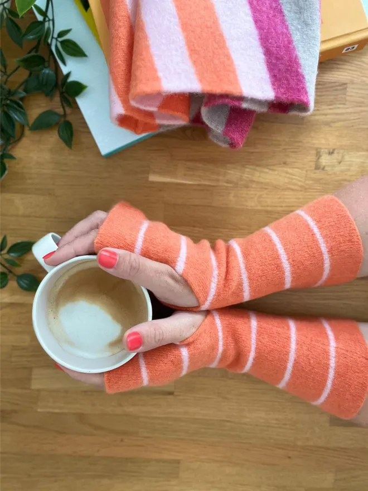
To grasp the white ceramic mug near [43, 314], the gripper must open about 8.7 centimetres.
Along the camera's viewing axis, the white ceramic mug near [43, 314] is 40.9 centimetres out.
